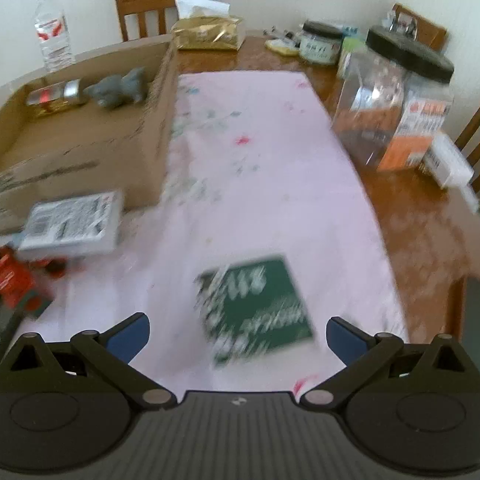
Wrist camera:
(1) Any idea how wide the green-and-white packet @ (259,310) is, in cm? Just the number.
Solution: 5.7
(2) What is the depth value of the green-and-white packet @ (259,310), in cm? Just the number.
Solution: 14.5
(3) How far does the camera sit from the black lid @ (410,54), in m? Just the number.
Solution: 0.148
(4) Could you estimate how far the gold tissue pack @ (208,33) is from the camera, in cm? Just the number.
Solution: 38.2
